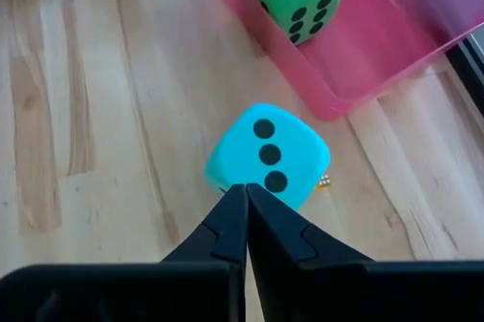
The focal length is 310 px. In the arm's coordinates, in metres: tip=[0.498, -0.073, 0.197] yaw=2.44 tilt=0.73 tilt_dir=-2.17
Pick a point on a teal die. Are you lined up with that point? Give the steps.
Teal die: at (268, 154)
Spot straight below the gripper: (251, 241)
Offset right in the picture: about 0.015 m
Offset up in the picture: about 0.060 m
Picture right, in the arm's axes = (cos(yaw), sin(yaw)) = (cos(2.44), sin(2.44)) = (-0.764, 0.645)
Picture up, in the arm's axes = (-sin(yaw), cos(yaw)) = (-0.645, -0.764)
Move = offset right * picture right + offset up * picture up = 0.015 * (-0.764, 0.645) + 0.060 * (-0.645, -0.764) = (-0.050, -0.036) m
New position = tip + move = (0.498, -0.073) + (-0.050, -0.036) = (0.448, -0.109) m
Length of the move = sqrt((-0.050)^2 + (-0.036)^2) = 0.062 m
Lined up (within 0.02 m)? 0.062 >= 0.02, so no
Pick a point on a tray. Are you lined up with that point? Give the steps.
Tray: at (385, 50)
Spot straight below the gripper: (251, 241)
Offset right in the picture: about 0.160 m
Offset up in the picture: about 0.210 m
Picture right, in the arm's axes = (cos(yaw), sin(yaw)) = (cos(2.44), sin(2.44)) = (-0.764, 0.645)
Picture up, in the arm's axes = (-sin(yaw), cos(yaw)) = (-0.645, -0.764)
Move = offset right * picture right + offset up * picture up = 0.160 * (-0.764, 0.645) + 0.210 * (-0.645, -0.764) = (-0.258, -0.057) m
New position = tip + move = (0.498, -0.073) + (-0.258, -0.057) = (0.240, -0.130) m
Length of the move = sqrt((-0.258)^2 + (-0.057)^2) = 0.264 m
Lined up (within 0.02 m)? 0.264 >= 0.02, so no
